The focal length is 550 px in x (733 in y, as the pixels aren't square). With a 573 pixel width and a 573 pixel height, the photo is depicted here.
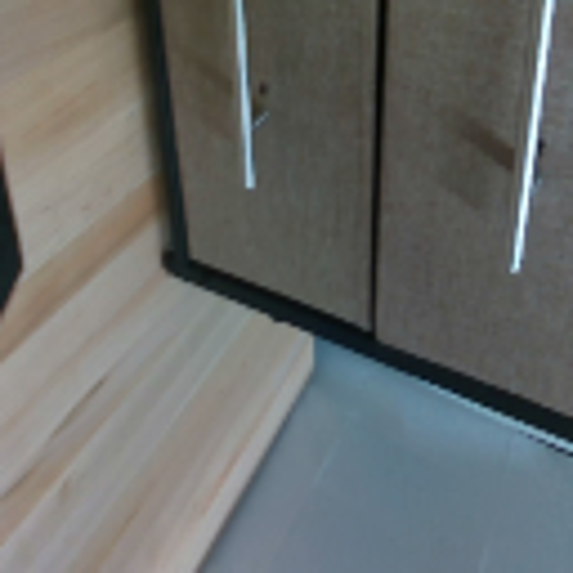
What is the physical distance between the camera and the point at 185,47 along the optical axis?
0.461 meters

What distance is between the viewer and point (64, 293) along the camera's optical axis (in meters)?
0.470

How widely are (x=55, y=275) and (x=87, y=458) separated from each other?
139mm

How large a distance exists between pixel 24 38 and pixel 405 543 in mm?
607

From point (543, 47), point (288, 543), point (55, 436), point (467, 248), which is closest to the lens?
point (543, 47)

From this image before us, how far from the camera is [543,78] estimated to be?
12.16 inches

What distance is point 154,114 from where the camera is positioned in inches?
20.89

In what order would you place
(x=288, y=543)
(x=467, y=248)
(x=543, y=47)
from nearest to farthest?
(x=543, y=47) < (x=467, y=248) < (x=288, y=543)

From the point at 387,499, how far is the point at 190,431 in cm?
29.5

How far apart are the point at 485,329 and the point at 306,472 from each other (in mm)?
467

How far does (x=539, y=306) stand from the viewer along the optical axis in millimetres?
357

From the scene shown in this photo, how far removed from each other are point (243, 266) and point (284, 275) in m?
0.045

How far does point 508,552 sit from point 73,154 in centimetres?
62.4

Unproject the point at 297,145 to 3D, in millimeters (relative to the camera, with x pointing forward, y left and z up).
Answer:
(426, -8, 80)

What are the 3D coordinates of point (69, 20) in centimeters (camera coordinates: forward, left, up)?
(43.8, 17.1, 15.6)

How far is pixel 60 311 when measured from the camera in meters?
0.468

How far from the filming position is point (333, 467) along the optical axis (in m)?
0.807

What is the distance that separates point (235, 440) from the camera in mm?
739

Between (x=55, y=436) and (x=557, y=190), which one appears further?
(x=55, y=436)

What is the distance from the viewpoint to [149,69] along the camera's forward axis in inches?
20.38

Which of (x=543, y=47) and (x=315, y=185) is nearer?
(x=543, y=47)

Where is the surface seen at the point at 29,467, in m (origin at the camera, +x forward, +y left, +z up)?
(0.462, 0.214, -0.114)

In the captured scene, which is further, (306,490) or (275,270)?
(306,490)
